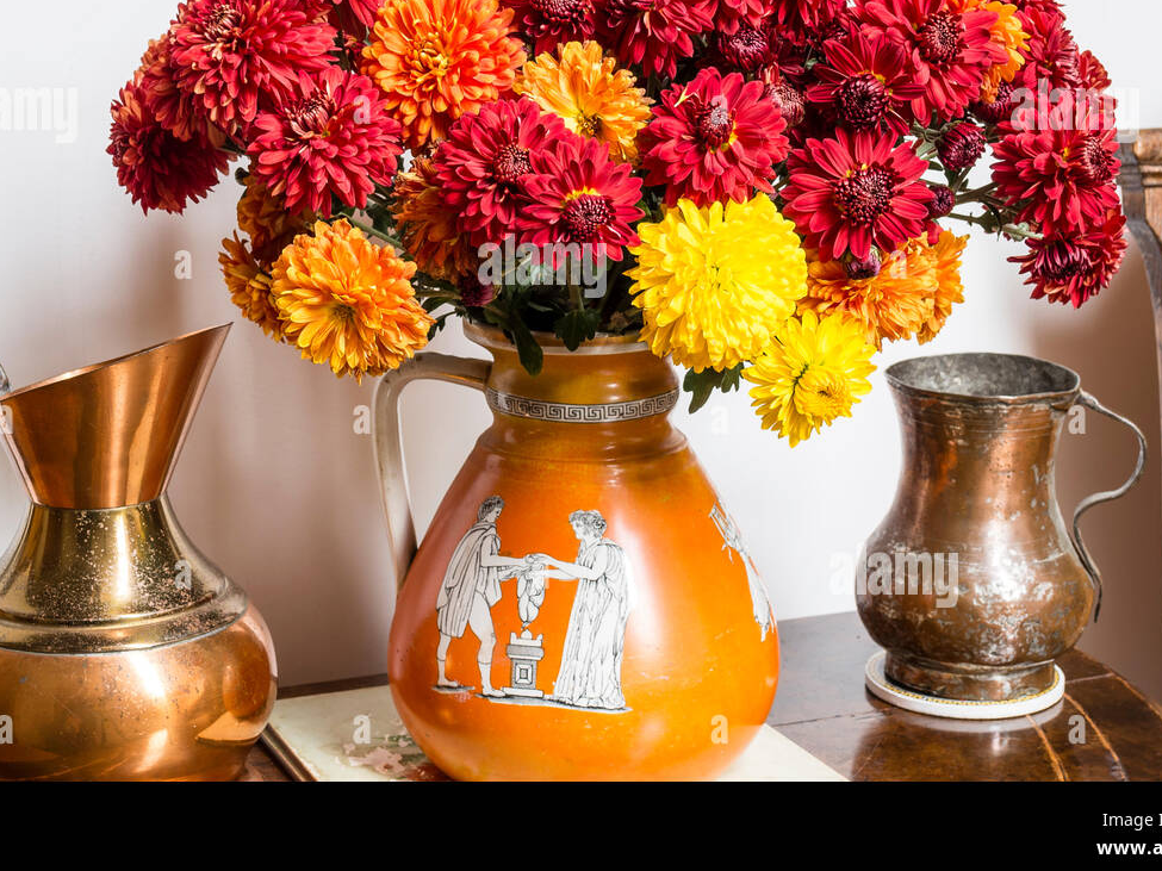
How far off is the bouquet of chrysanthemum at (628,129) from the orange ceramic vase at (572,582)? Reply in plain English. The direct distance between the orange ceramic vase at (572,582) and the bouquet of chrysanthemum at (628,129) works out to 20.3 cm.
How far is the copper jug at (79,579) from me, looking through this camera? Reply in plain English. The copper jug at (79,579) appears at a camera distance of 94.4 cm.
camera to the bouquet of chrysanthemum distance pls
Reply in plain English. Seen from the camera, the bouquet of chrysanthemum lies at a depth of 87.3 cm.
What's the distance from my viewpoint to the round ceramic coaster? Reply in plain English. Measured from the camera, the round ceramic coaster is 109.2 cm away.
